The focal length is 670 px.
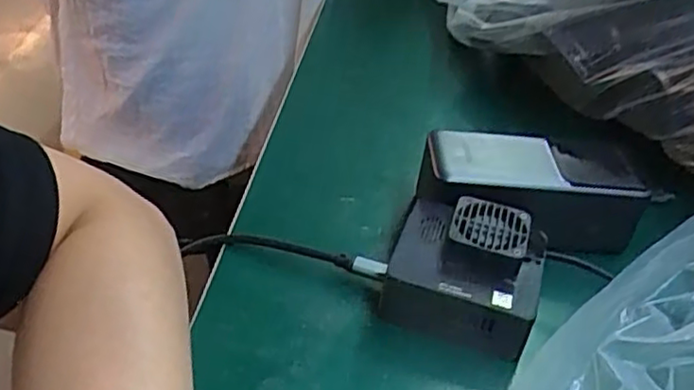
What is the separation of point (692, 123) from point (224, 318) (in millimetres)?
332

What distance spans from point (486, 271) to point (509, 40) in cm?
28.1

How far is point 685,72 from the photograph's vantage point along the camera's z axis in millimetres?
443

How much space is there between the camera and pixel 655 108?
466 mm

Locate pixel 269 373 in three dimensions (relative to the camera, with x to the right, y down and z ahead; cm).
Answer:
(-3.7, 8.5, 32.1)

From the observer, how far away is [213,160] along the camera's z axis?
2.928 feet

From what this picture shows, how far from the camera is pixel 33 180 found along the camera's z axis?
280 mm

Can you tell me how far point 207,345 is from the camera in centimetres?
32.9

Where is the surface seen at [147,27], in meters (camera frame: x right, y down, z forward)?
(-0.245, -0.205, 0.825)

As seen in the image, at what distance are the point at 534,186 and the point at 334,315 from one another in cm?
14.0

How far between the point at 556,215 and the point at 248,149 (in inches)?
21.77

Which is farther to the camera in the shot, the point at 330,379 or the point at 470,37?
the point at 470,37

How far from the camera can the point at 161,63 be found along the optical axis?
0.867 meters

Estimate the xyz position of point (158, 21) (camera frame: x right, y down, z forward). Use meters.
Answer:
(-0.228, -0.210, 0.810)

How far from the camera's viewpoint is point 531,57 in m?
0.561

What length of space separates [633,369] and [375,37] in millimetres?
507

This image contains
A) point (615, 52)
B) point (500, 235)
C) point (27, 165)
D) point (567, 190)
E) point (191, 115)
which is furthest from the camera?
point (191, 115)

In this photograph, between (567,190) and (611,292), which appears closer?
(611,292)

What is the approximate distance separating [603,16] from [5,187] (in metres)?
0.428

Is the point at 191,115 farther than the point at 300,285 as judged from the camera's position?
Yes

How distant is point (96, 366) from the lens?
241 mm

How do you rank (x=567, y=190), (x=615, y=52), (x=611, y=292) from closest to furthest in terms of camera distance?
(x=611, y=292), (x=567, y=190), (x=615, y=52)

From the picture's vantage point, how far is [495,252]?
35.2cm
